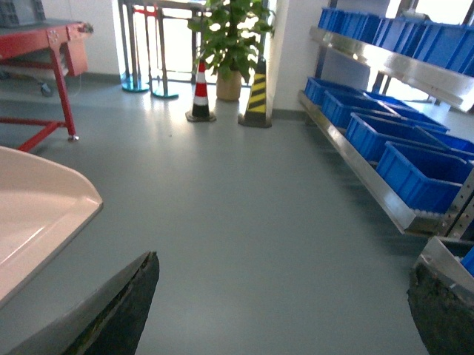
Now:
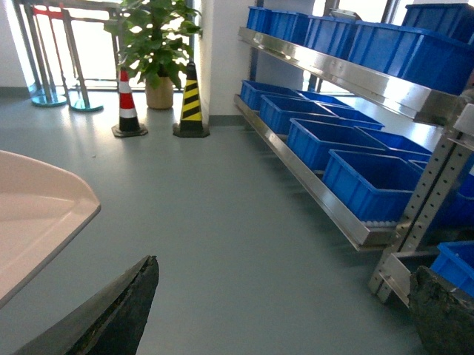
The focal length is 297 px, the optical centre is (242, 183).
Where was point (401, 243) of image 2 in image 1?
[447, 231]
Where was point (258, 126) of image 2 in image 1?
[320, 120]
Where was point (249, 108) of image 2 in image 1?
[312, 103]
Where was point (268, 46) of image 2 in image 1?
[337, 44]
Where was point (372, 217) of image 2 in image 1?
[420, 205]
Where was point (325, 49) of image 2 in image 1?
[392, 47]
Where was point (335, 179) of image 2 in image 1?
[388, 168]
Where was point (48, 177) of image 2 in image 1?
moved
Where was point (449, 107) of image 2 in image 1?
out of view
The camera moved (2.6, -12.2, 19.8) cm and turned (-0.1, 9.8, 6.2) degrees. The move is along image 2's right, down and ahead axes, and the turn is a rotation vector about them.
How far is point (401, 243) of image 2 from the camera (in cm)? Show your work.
In image 1: (447, 231)
Lens distortion: small
Corrected for the turn = (447, 231) rotated by (0.1, -9.8, -6.2) degrees = (383, 208)
Parallax in y = 208 − 243 = -35 px
Pixels from centre = 208 − 183 = 25 px
Depth = (focal length × move down − pixels from centre × move ahead) ÷ parallax = (297 × (-12.2) − 25 × 19.8) ÷ (-35) = (-3623.4 − 495) ÷ (-35) = -4118.4 ÷ (-35) = 117.7 cm
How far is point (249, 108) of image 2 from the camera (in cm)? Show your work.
In image 1: (312, 103)
Lens distortion: small
Corrected for the turn = (312, 103) rotated by (0.1, -9.8, -6.2) degrees = (251, 100)
Parallax in y = 100 − 108 = -8 px, too small to triangulate
Depth by eye ≈ 236.1 cm
